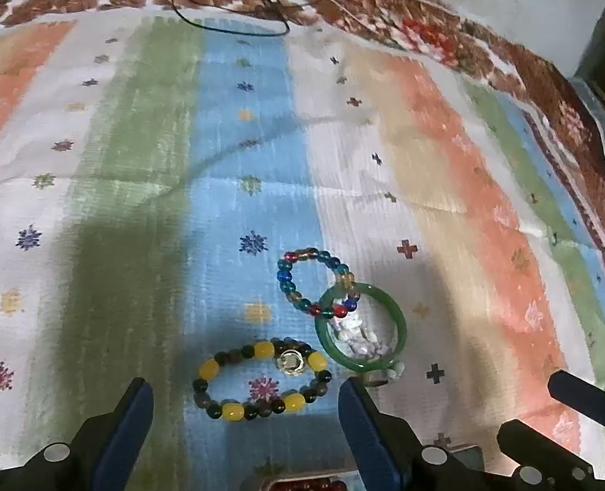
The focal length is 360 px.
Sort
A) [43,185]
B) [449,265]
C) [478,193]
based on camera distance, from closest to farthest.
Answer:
[43,185], [449,265], [478,193]

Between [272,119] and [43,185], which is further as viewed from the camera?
[272,119]

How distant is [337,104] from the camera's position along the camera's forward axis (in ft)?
1.43

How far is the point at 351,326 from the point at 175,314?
13.2cm

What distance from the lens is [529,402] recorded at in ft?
0.93

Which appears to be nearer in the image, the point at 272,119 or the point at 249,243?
the point at 249,243

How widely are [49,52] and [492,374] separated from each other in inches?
26.59

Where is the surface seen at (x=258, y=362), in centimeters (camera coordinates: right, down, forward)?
(-2.9, 8.0, 23.4)

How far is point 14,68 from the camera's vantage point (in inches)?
13.23

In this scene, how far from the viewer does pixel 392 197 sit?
360 millimetres

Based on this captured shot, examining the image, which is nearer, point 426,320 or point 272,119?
point 426,320

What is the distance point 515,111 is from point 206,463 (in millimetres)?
895

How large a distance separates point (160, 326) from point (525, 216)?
1.643 feet

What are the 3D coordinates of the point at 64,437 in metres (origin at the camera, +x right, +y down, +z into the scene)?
(-0.142, 0.115, 0.158)

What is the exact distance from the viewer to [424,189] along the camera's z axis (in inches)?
15.30

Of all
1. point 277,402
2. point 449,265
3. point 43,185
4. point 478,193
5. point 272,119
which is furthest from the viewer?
point 478,193

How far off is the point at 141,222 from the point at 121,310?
7.8 cm

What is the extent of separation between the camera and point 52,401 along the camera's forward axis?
0.17 meters

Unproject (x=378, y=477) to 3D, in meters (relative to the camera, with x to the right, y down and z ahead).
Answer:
(0.022, 0.058, 0.076)

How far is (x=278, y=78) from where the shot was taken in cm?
43.6

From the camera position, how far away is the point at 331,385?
240 millimetres

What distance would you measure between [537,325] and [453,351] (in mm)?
160

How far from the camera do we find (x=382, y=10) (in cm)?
68.0
